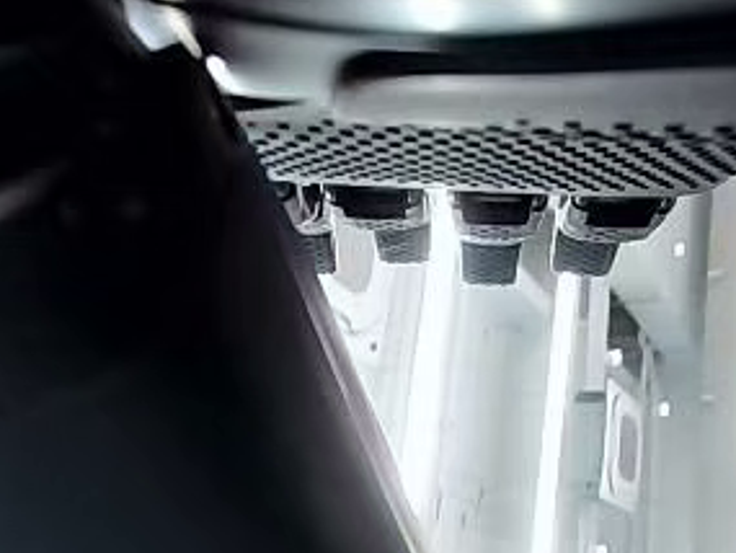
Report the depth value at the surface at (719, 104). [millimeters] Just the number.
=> 60
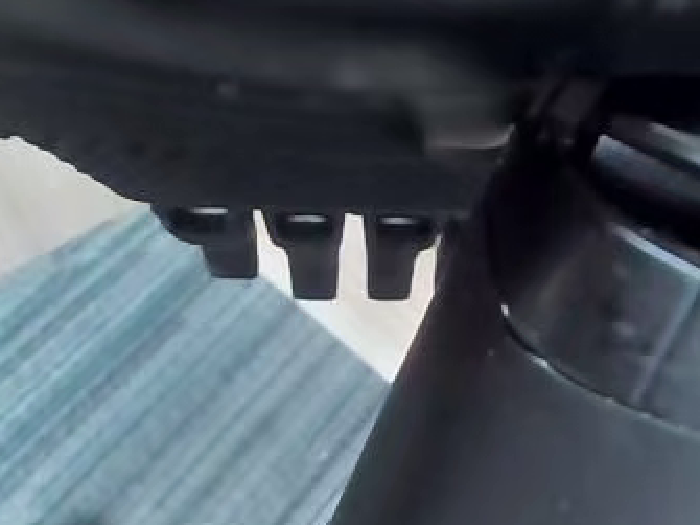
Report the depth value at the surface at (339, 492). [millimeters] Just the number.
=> 590
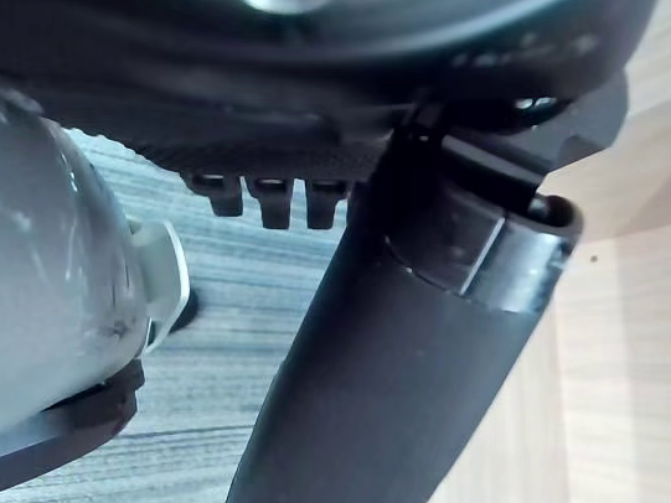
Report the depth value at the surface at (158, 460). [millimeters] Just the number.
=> 403
